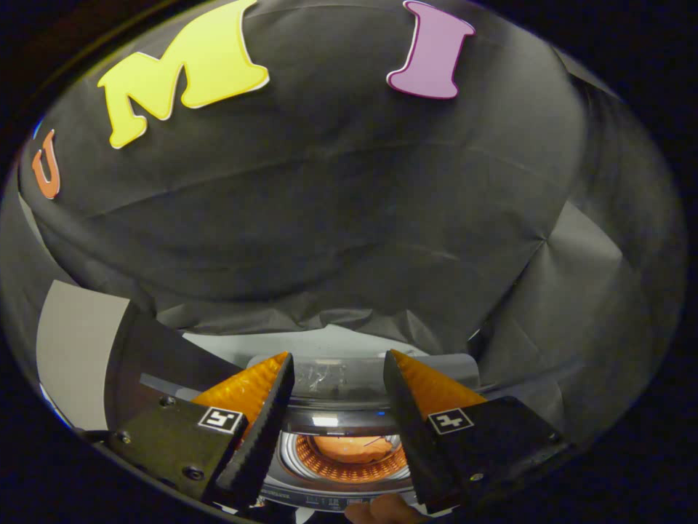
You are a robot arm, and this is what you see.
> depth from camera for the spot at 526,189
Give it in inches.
14 inches.
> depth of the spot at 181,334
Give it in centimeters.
96 centimeters.
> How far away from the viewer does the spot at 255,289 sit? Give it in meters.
0.77 meters.
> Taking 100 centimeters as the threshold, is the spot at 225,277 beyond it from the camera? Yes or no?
No.
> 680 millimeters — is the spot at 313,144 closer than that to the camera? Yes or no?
Yes.
